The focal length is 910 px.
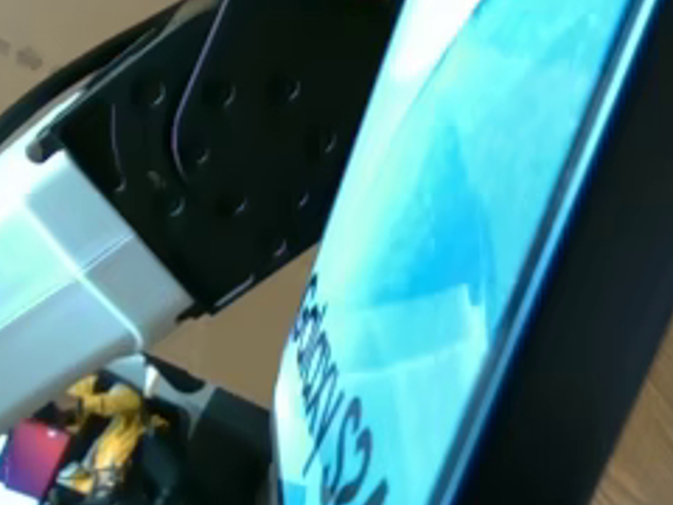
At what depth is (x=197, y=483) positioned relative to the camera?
3526 millimetres

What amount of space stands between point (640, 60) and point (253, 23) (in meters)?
0.16

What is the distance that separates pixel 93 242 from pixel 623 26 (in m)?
0.18

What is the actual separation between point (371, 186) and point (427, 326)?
38mm

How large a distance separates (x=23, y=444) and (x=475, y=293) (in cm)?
302.5

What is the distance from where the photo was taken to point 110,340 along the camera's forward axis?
0.23 m

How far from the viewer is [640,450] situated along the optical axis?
1.830 ft

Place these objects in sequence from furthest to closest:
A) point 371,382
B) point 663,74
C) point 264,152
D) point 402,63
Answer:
point 264,152 > point 402,63 > point 371,382 > point 663,74

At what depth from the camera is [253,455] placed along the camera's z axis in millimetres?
3592

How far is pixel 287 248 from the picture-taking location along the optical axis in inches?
8.45

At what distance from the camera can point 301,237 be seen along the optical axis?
0.21 metres

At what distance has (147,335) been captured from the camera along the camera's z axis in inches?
8.84

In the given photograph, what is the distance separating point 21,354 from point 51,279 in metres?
0.02

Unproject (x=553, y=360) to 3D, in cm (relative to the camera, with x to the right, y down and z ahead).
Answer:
(1.1, 0.5, 4.5)

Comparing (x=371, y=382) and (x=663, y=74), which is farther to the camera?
(x=371, y=382)

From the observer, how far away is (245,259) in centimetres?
21.6

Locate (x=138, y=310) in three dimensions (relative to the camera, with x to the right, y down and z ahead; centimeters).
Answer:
(-4.8, 1.4, 22.1)

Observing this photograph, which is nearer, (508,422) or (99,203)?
(508,422)

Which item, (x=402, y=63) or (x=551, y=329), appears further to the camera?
(x=402, y=63)

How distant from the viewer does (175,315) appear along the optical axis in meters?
0.22

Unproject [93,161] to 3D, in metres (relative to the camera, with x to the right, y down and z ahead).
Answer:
(-0.055, -0.020, 0.209)

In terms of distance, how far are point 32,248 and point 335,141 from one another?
77 millimetres

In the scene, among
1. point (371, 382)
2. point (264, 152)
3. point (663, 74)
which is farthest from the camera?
point (264, 152)
